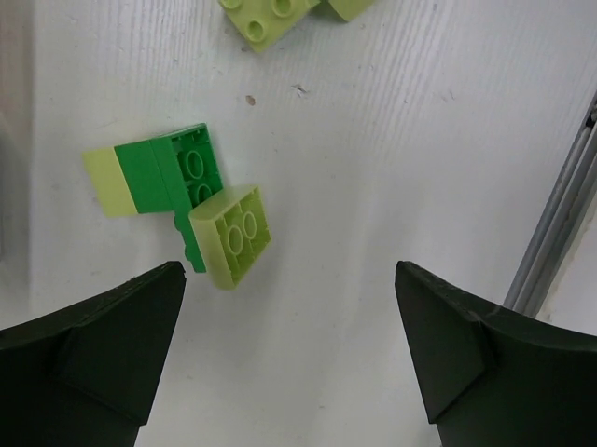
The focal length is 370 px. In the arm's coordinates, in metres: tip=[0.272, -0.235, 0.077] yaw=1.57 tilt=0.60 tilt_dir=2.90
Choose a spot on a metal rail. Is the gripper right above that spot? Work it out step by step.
Metal rail: at (559, 213)
Going straight down, the gripper lands at: (272, 220)
Gap right in the picture ≈ 0.201 m
Gap up in the picture ≈ -0.008 m
Picture right, in the arm's axes = (cos(yaw), sin(yaw)) = (cos(1.57), sin(1.57)) = (0.001, 1.000)
Picture up, in the arm's axes = (-sin(yaw), cos(yaw)) = (-1.000, 0.001)
Move = gap right × picture right + gap up × picture up = 0.201 × (0.001, 1.000) + (-0.008) × (-1.000, 0.001) = (0.008, 0.201) m
Target = tip + move = (0.272, -0.235) + (0.008, 0.201) = (0.280, -0.034) m
Length of the move = √(0.008² + 0.201²) = 0.201 m
Lined up (within 0.02 m)? 0.201 ≥ 0.02, so no
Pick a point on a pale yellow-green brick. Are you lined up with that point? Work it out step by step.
Pale yellow-green brick: at (234, 233)
Going straight down, the gripper lands at: (272, 220)
Gap right in the picture ≈ -0.020 m
Gap up in the picture ≈ 0.011 m, ignoring height (the point only appears below the landing spot because of the viewpoint)
Picture right, in the arm's axes = (cos(yaw), sin(yaw)) = (cos(1.57), sin(1.57)) = (0.001, 1.000)
Picture up, in the arm's axes = (-sin(yaw), cos(yaw)) = (-1.000, 0.001)
Move = gap right × picture right + gap up × picture up = -0.020 × (0.001, 1.000) + 0.011 × (-1.000, 0.001) = (-0.011, -0.020) m
Target = tip + move = (0.272, -0.235) + (-0.011, -0.020) = (0.261, -0.255) m
Length of the move = √((-0.011)² + (-0.020)²) = 0.023 m
Lined up (within 0.02 m)? 0.023 ≥ 0.02, so no
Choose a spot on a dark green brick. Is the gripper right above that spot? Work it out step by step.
Dark green brick: at (177, 172)
Going straight down, the gripper lands at: (272, 220)
Gap right in the picture ≈ -0.042 m
Gap up in the picture ≈ 0.037 m
Picture right, in the arm's axes = (cos(yaw), sin(yaw)) = (cos(1.57), sin(1.57)) = (0.001, 1.000)
Picture up, in the arm's axes = (-sin(yaw), cos(yaw)) = (-1.000, 0.001)
Move = gap right × picture right + gap up × picture up = -0.042 × (0.001, 1.000) + 0.037 × (-1.000, 0.001) = (-0.037, -0.042) m
Target = tip + move = (0.272, -0.235) + (-0.037, -0.042) = (0.235, -0.277) m
Length of the move = √((-0.037)² + (-0.042)²) = 0.056 m
Lined up (within 0.02 m)? 0.056 ≥ 0.02, so no
